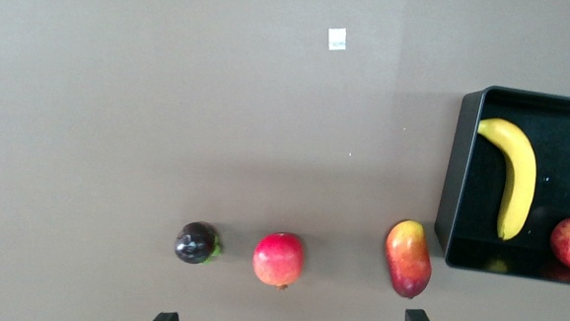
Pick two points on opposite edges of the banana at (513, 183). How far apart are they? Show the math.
Physical size ≈ 16.4 cm
Opposite edges: (501, 119), (522, 227)
Apparent size = √((522 - 501)² + (227 - 119)²) = 110 px
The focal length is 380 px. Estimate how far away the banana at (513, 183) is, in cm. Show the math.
Distance = focal length · physical size / apparent size = 380 · 16.4 / 110 = 56.7 cm
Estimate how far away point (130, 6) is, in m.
0.547
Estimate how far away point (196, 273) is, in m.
0.641
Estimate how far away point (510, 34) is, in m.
0.535
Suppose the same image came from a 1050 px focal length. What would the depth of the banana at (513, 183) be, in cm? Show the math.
Distance = focal length · physical size / apparent size = 1050 · 16.4 / 110 = 156.5 cm
